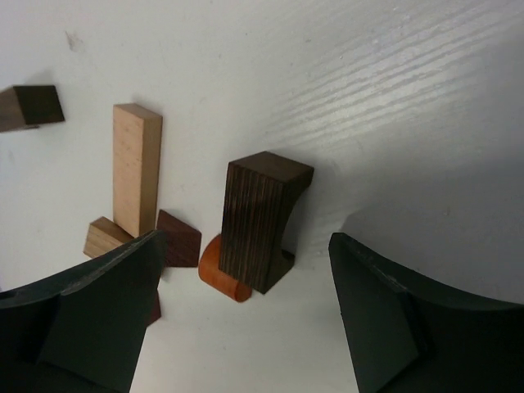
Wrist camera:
<question>Find x, y, z, in centimeters, such that the light tan bar is at the fingertip point plus (x, y, z) along the camera axes x forward, y left, z up.</question>
<answer>(5.4, 7.2, 3.8)</answer>
